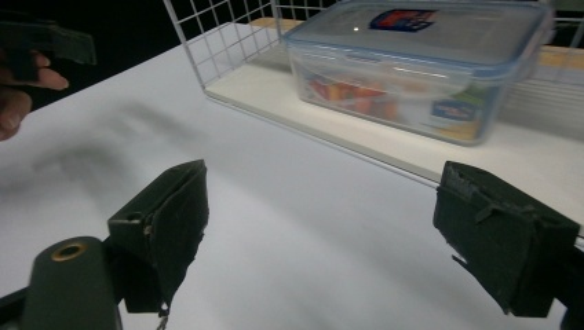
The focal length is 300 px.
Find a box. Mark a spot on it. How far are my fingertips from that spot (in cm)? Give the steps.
Where the fingertips would meet: pixel (315, 182), depth ≈ 11.2 cm
Box: pixel (412, 65), depth ≈ 20.8 cm
Ahead = object depth - fingertip depth = 20.8 - 11.2 = 9.6 cm
Right of the fingertips ≈ 7.5 cm
Down from the fingertips ≈ -7.6 cm
Distance = sqrt(ahead^2 + right^2 + down^2) = sqrt(9.6^2 + 7.5^2 + (-7.6)^2) = 14.4 cm
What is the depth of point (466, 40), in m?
0.21
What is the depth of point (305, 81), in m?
0.30
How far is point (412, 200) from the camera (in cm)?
22.0
